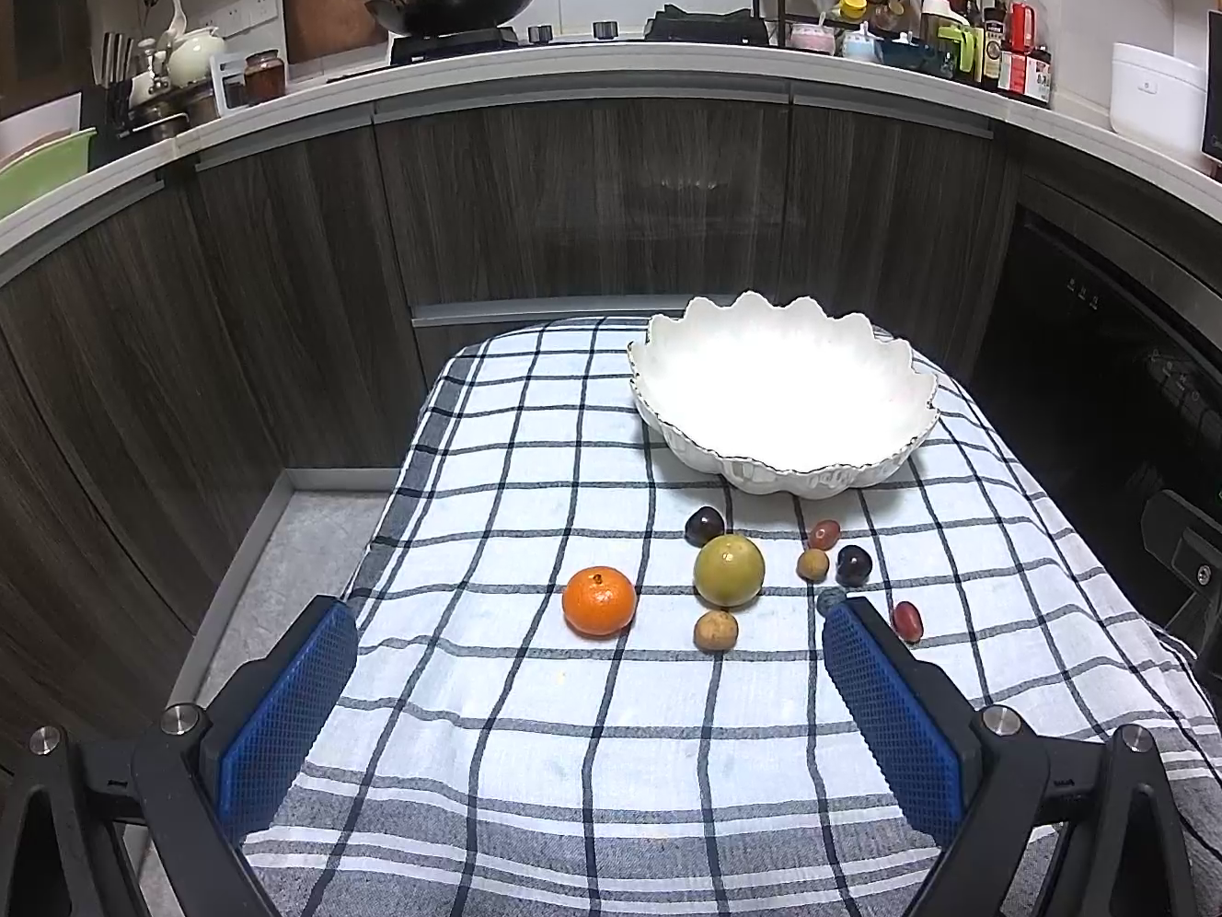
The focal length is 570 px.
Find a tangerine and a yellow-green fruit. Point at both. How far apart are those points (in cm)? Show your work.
Tangerine: pixel (598, 601), depth ≈ 34.0 cm
Yellow-green fruit: pixel (732, 563), depth ≈ 34.8 cm
Offset in the image plane ≈ 8.8 cm
Depth offset = 34.8 − 34.0 = 0.8 cm
Total distance = √(offset in the image plane² + depth offset²) = √(8.8² + 0.8²) = 8.8 cm
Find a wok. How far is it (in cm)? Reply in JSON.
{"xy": [455, 6], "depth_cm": 72.2}
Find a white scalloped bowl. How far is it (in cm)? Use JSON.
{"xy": [767, 398], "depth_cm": 54.7}
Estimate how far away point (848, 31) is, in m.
0.782
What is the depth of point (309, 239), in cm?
79.1
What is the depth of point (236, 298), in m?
0.849
